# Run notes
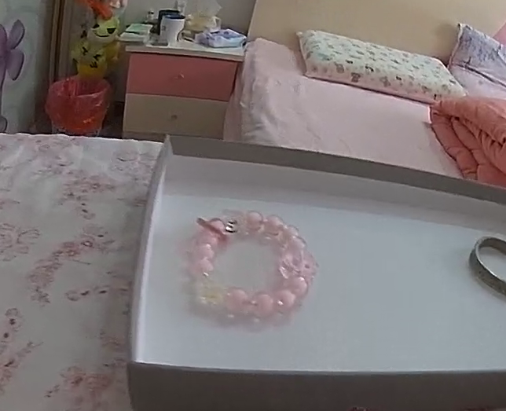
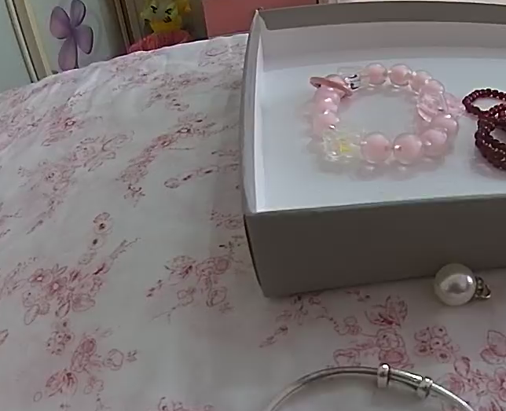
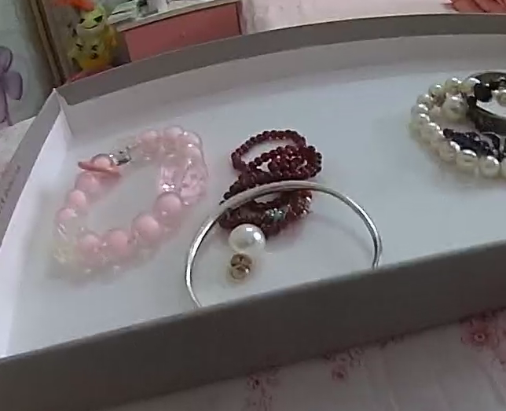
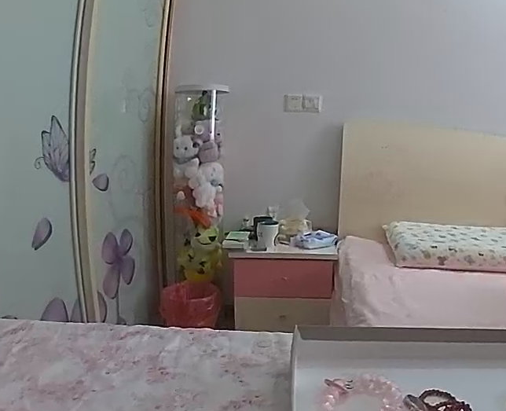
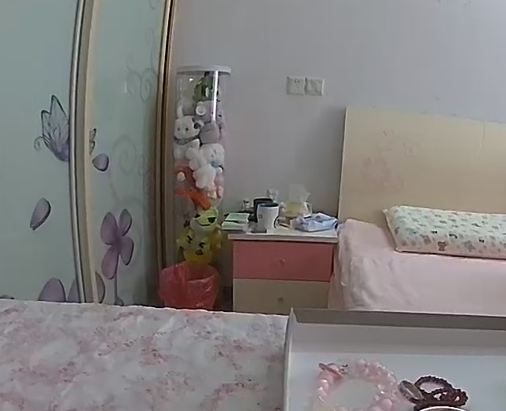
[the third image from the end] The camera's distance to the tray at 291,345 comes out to 13.0 centimetres.
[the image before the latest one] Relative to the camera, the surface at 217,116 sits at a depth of 224.9 centimetres.
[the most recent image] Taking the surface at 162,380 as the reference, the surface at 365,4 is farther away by 181.9 centimetres.
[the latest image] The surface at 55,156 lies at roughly 144.5 centimetres from the camera.
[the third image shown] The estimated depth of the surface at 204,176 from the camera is 21.4 centimetres.
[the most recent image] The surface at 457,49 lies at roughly 217.5 centimetres from the camera.
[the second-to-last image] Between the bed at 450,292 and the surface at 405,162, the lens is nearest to the bed at 450,292.
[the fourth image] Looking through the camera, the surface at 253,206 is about 241.6 centimetres away.
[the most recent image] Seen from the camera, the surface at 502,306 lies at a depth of 132.5 centimetres.
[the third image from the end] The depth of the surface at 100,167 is 23.1 centimetres.
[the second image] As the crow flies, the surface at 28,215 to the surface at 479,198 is 20.3 centimetres.
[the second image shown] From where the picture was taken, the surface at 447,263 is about 14.3 centimetres away.
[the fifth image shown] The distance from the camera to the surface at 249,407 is 34.6 centimetres.
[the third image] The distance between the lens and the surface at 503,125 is 20.7 centimetres.
